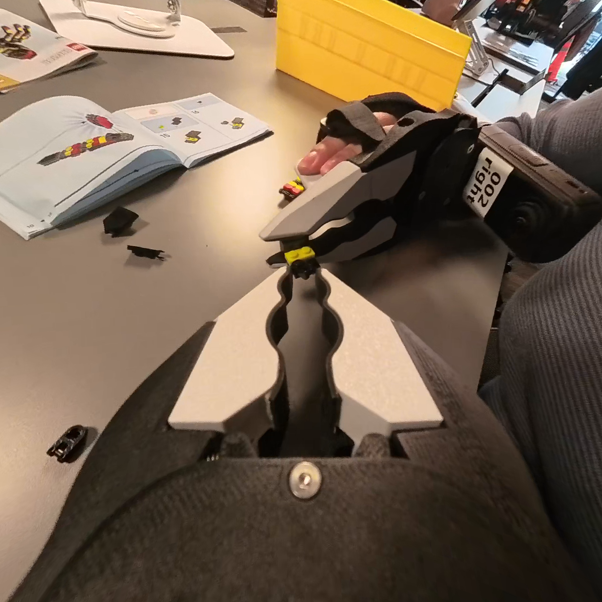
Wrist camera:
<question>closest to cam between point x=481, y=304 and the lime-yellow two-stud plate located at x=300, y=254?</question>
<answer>the lime-yellow two-stud plate located at x=300, y=254</answer>
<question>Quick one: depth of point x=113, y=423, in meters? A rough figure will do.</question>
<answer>~0.07 m</answer>
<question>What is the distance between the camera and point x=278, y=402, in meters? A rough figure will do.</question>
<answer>~0.07 m</answer>
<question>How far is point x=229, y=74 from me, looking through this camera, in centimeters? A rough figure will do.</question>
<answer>~39 cm</answer>
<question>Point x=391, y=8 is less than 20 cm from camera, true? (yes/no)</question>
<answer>no</answer>
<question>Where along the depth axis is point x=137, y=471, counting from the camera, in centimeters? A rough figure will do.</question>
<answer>~6 cm</answer>
